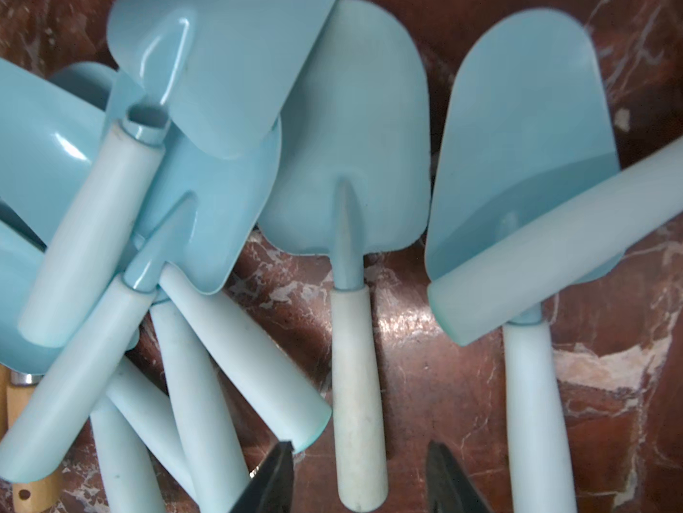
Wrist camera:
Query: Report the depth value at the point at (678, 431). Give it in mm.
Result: 136 millimetres.
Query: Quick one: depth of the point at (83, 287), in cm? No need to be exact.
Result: 14 centimetres.
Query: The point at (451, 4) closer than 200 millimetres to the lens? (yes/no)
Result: Yes.
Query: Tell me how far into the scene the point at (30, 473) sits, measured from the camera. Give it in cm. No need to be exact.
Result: 16 centimetres.
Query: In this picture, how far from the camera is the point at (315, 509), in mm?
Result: 195 millimetres.
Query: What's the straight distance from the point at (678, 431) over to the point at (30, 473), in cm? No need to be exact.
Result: 30 centimetres.
